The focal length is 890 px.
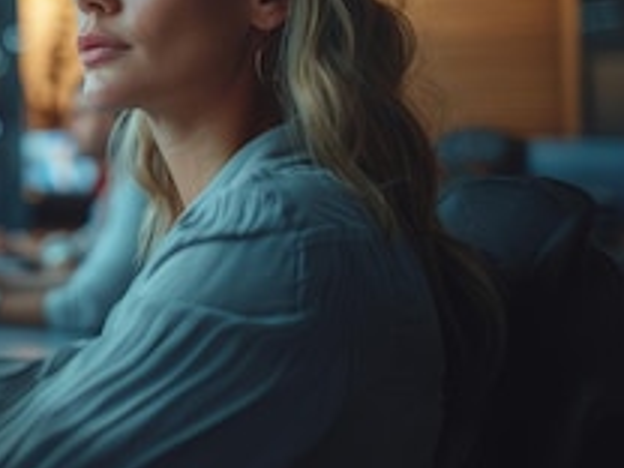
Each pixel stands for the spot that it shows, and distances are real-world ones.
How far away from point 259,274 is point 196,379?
10cm

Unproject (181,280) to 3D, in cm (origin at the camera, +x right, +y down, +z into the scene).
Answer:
(-10, 4, 68)

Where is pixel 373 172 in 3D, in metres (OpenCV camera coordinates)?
(0.05, -0.06, 0.88)

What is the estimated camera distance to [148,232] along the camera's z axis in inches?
50.6

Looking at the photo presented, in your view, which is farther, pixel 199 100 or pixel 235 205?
pixel 199 100

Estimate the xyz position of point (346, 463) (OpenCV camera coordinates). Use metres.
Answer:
(0.02, 0.17, 0.71)

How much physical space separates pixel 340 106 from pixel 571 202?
241mm

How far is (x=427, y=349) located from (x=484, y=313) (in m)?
0.11

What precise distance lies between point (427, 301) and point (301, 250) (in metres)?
0.14

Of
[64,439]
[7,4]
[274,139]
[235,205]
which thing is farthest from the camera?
[7,4]

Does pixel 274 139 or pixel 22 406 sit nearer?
pixel 22 406

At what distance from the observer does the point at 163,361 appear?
0.64 meters

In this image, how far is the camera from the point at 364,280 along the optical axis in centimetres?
71

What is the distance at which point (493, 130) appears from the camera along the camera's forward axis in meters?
3.79

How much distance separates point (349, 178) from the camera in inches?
32.5

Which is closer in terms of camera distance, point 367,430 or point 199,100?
point 367,430

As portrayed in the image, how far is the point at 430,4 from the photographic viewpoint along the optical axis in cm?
411

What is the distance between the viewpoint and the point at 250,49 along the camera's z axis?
97 cm

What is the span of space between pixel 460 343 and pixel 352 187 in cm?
17

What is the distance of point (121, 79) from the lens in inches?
36.4

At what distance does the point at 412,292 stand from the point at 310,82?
24 cm

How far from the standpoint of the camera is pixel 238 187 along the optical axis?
77 centimetres

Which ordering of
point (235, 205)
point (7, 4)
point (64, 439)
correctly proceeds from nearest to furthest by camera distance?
point (64, 439) < point (235, 205) < point (7, 4)
